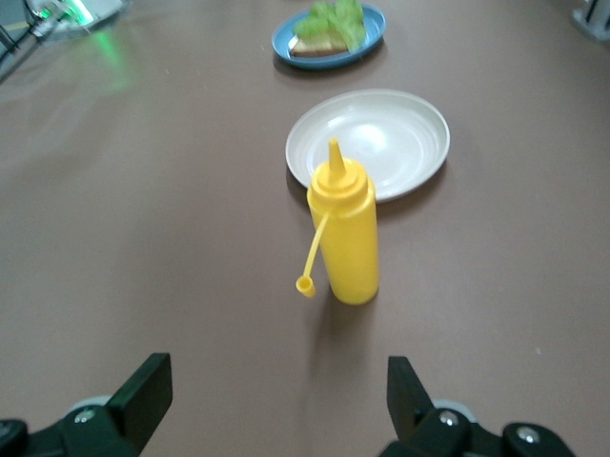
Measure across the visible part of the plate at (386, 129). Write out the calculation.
True size ≈ 20.0 cm
Edge pixels: (293, 127), (445, 157)
Size in the image = sqrt((445 - 293)^2 + (157 - 127)^2) = 155 px
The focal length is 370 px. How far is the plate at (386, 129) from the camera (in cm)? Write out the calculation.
Distance from the camera = focal length * true size / size in the image = 370 * 20.0 / 155 = 47.7 cm
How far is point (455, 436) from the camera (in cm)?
9.6
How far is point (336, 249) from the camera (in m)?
0.278
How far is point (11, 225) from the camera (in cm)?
52.1
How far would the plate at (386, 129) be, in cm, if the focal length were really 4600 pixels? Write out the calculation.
Distance from the camera = focal length * true size / size in the image = 4600 * 20.0 / 155 = 593.5 cm
